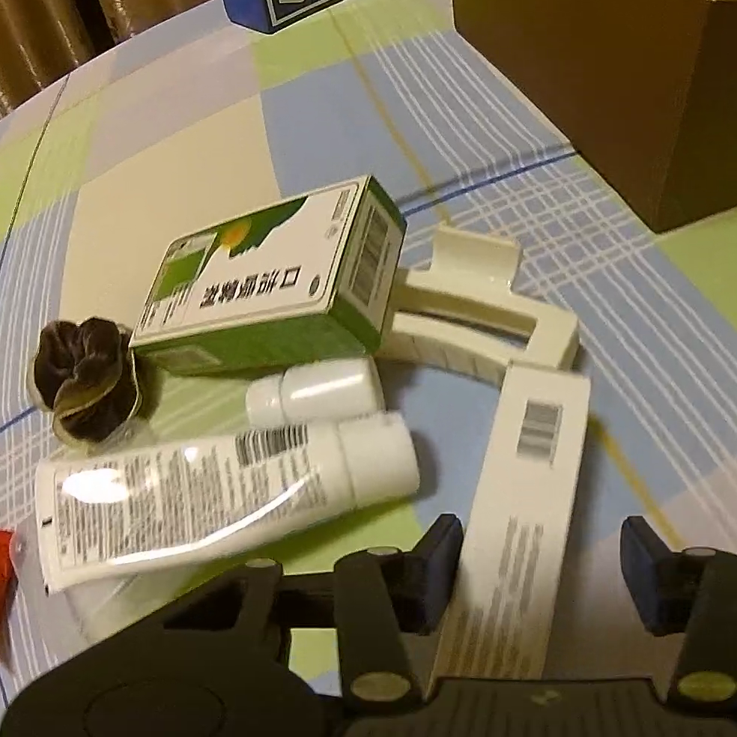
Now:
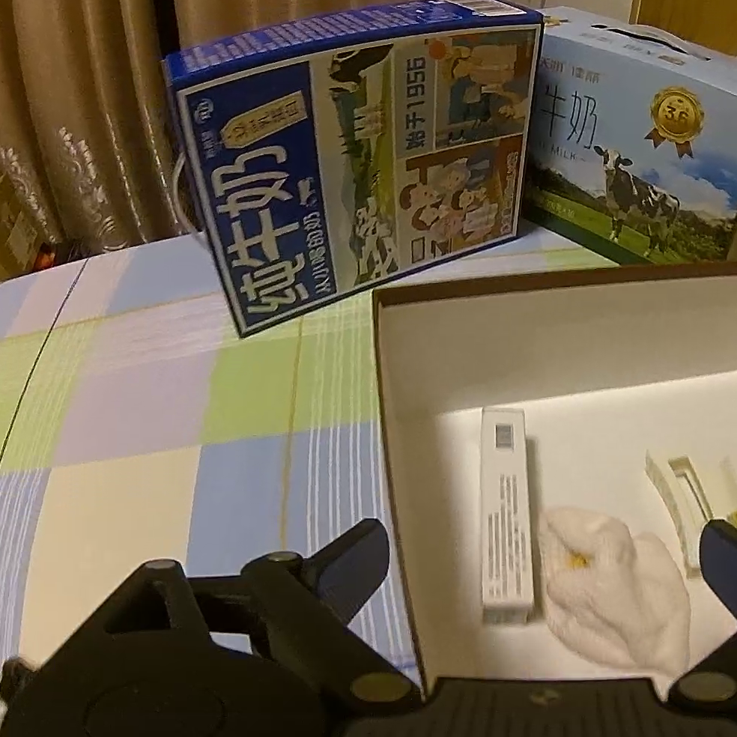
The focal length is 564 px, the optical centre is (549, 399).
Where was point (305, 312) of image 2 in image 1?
[331, 4]
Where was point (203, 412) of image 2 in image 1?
[252, 76]
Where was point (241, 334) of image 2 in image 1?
[270, 30]
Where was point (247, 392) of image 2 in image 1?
[296, 52]
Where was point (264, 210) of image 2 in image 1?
out of view
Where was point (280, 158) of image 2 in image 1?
out of view
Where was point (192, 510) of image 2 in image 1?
[267, 128]
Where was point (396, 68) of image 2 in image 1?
out of view
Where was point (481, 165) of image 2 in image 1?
out of view
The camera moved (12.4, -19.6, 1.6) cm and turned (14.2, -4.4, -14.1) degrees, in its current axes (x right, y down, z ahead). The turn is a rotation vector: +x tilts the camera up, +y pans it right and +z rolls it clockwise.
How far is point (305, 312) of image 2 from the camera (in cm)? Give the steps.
Match in image 1: (331, 4)
Lens distortion: too large to triangulate
Depth by eye ~ 43.6 cm
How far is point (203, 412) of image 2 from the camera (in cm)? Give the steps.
Match in image 1: (252, 76)
Lens distortion: too large to triangulate
Depth by eye ~ 36.1 cm
